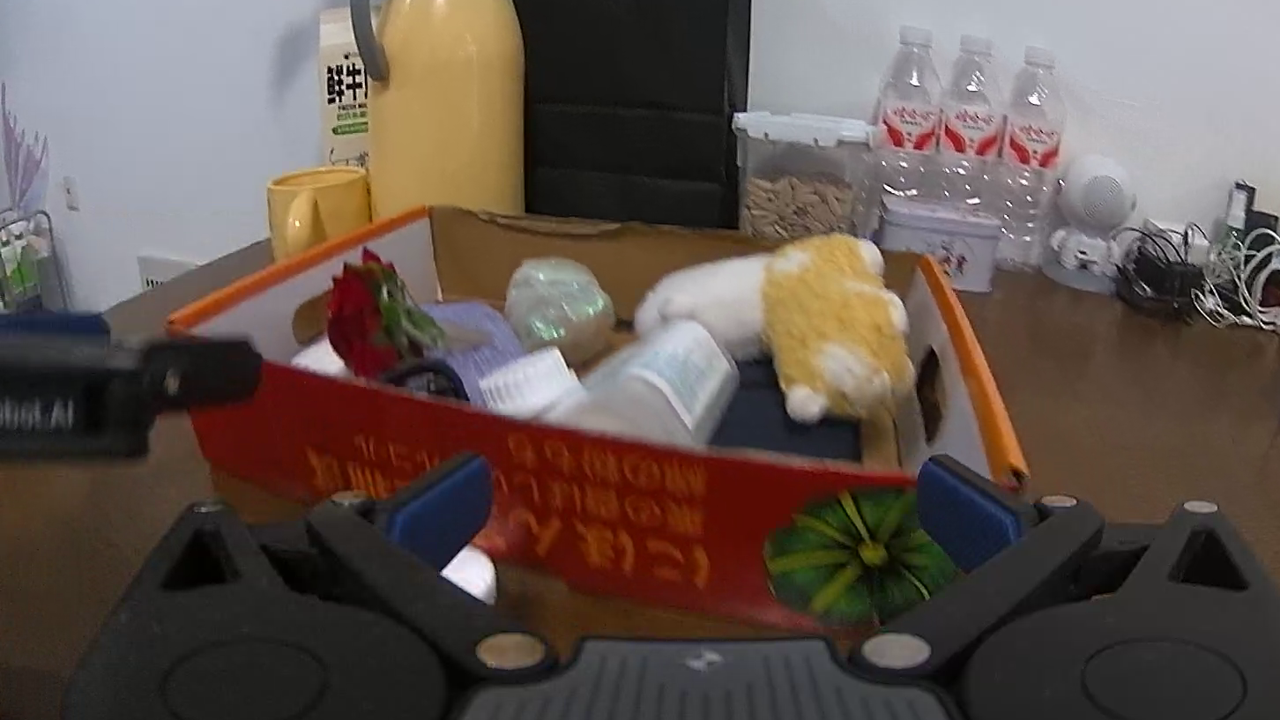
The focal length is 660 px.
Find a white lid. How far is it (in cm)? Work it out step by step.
Position in the image: (766, 127)
Opposite edges: (732, 122), (868, 135)
Size in pixels = √((868 − 732)² + (135 − 122)²) = 137 px
Physical size ≈ 11.4 cm
Distance = focal length × physical size ÷ size in pixels = 660 × 11.4 ÷ 137 = 54.9 cm
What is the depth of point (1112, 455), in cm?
29.4
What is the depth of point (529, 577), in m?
0.206
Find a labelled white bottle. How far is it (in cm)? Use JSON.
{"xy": [908, 103], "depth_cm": 57.1}
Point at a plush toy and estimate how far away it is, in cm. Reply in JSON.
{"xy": [810, 301], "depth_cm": 26.1}
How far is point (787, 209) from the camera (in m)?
0.544
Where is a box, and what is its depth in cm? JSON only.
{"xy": [619, 516], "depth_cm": 18.3}
